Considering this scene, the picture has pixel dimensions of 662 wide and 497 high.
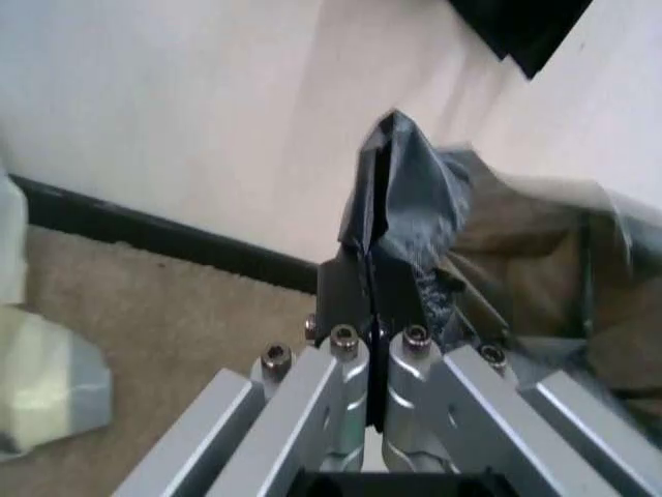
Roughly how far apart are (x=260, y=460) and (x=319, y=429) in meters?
0.018

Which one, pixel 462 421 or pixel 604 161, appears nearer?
pixel 462 421

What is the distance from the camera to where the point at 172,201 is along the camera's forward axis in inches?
18.14

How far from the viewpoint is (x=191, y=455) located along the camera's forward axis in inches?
2.50

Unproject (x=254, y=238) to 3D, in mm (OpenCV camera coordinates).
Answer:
(-115, -15, 522)

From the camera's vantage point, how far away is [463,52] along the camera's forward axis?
1.366ft

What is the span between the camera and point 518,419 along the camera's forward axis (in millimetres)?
65

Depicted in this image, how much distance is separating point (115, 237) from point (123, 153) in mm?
101

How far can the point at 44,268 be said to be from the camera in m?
0.409

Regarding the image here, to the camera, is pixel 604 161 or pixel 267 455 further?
pixel 604 161

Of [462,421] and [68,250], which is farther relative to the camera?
[68,250]

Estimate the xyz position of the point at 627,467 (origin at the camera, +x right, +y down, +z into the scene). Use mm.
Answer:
(55, 30, 62)

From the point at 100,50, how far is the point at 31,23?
0.187 feet

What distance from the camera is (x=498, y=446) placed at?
6.6 centimetres

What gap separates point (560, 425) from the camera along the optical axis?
72 millimetres

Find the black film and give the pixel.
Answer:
[398,207]

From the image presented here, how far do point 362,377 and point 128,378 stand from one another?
0.396 meters

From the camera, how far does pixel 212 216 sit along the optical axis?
0.487 metres
